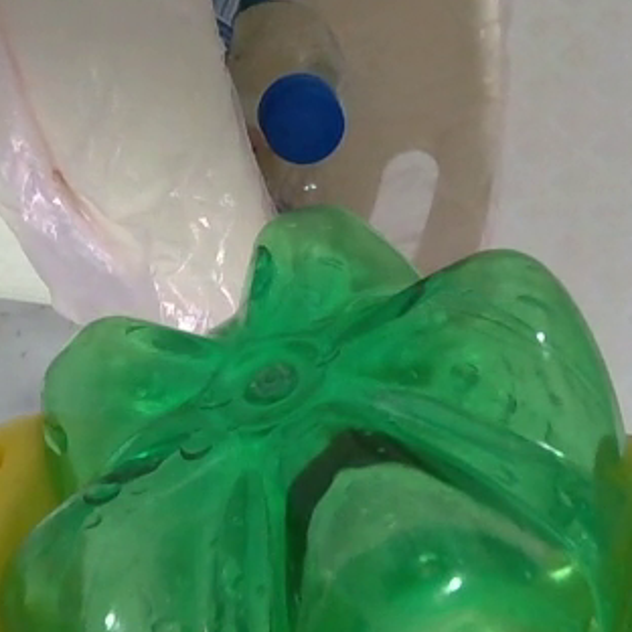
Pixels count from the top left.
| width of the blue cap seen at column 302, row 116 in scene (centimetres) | 3.0 |
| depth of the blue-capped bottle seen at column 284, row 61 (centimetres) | 31.0 |
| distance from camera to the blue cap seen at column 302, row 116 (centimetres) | 28.8 |
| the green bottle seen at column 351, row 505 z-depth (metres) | 0.065 |
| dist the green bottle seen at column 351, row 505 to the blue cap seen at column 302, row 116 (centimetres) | 23.2 |
